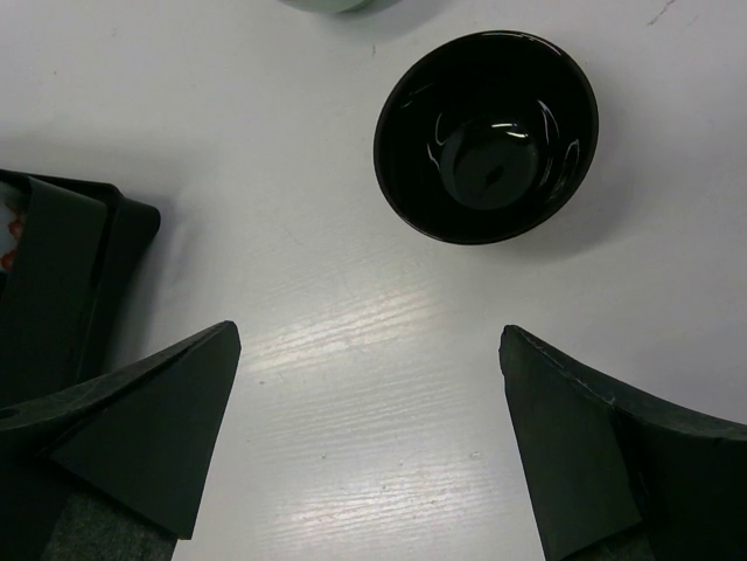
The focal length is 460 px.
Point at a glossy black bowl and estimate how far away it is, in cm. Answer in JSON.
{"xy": [488, 127], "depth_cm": 27.2}
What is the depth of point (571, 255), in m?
0.264
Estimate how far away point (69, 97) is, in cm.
44.5
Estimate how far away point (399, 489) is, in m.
0.283
